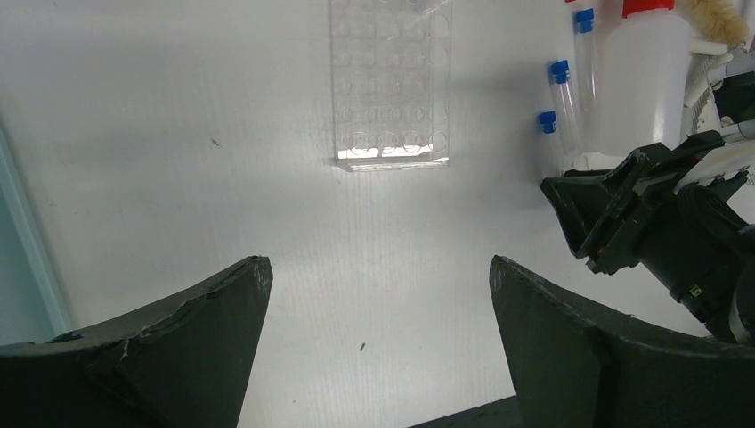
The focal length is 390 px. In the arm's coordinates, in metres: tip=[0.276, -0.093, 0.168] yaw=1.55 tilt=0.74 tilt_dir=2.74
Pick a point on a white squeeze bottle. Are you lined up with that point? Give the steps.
White squeeze bottle: pixel (645, 49)
Spot straight below the gripper: (316, 204)
Error right in the image ≈ 0.253 m
Error up in the image ≈ 0.118 m
Image right, in the arm's axes = (cos(yaw), sin(yaw)) = (cos(1.55), sin(1.55)) = (0.021, 1.000)
Image up, in the arm's axes = (-sin(yaw), cos(yaw)) = (-1.000, 0.021)
Move = error right × image right + error up × image up = 0.253 × (0.021, 1.000) + 0.118 × (-1.000, 0.021) = (-0.113, 0.255) m
Goal = tip + move = (0.276, -0.093) + (-0.113, 0.255) = (0.163, 0.162) m
Length of the move = √((-0.113)² + 0.255²) = 0.279 m
Lined up (within 0.02 m)? 0.279 ≥ 0.02, so no
